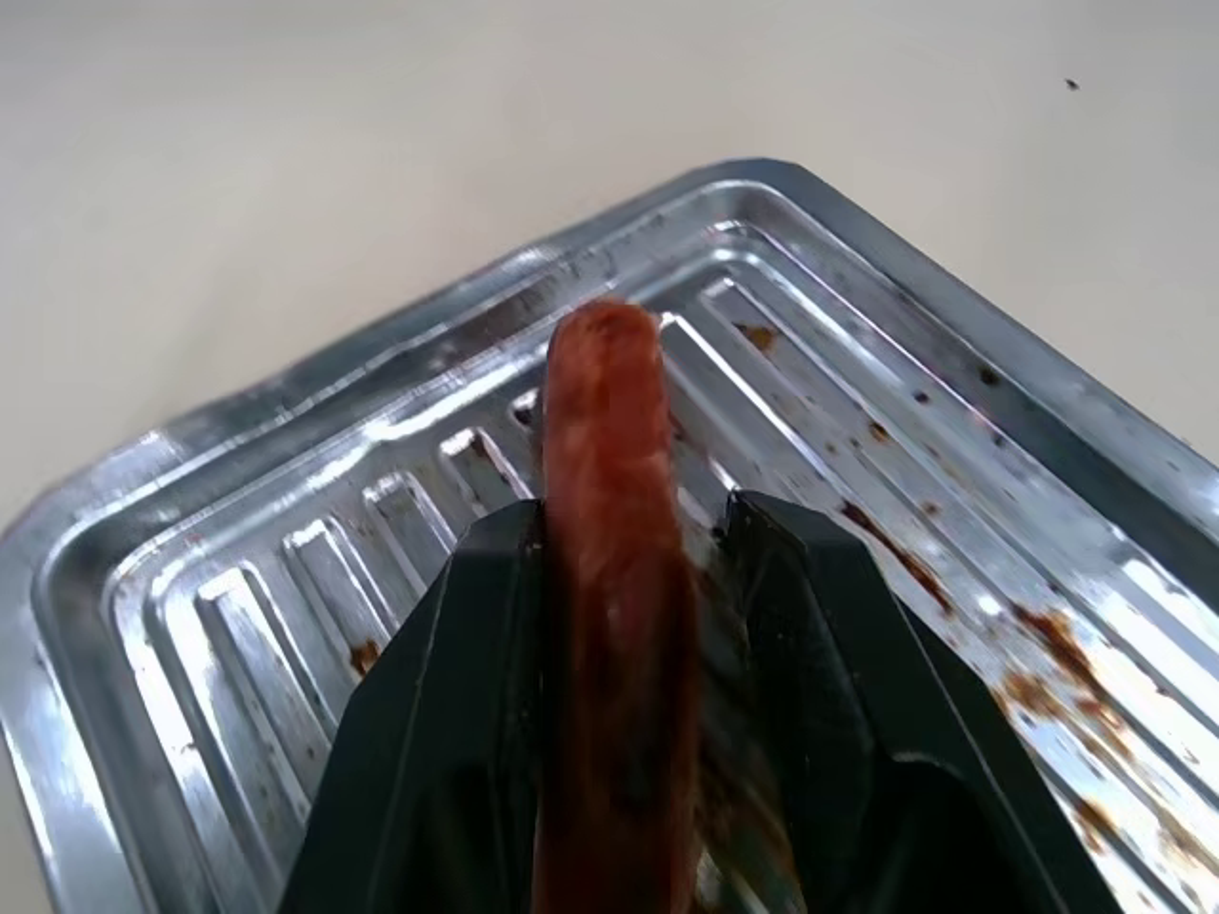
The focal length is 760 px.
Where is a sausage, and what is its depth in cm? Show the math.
Location: (606, 438)
Edge pixels: (548, 605), (696, 609)
Size in pixels = √((696 − 548)² + (609 − 605)²) = 148 px
Real size ≈ 1.6 cm
Depth = focal length × real size / size in pixels = 760 × 1.6 / 148 = 8.2 cm
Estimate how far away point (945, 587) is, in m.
0.105
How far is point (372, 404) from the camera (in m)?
0.117
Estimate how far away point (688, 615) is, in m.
0.083
